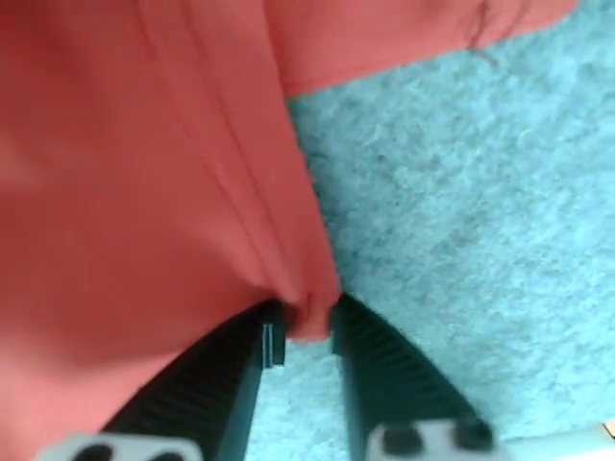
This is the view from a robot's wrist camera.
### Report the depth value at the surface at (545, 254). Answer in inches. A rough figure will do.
about 5 in

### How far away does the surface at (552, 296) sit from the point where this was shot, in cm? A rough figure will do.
about 14 cm

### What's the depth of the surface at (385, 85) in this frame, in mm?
about 90 mm

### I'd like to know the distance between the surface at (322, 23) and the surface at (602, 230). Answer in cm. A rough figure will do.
about 10 cm

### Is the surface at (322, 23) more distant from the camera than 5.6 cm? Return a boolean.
true

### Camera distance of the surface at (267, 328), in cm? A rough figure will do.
about 11 cm

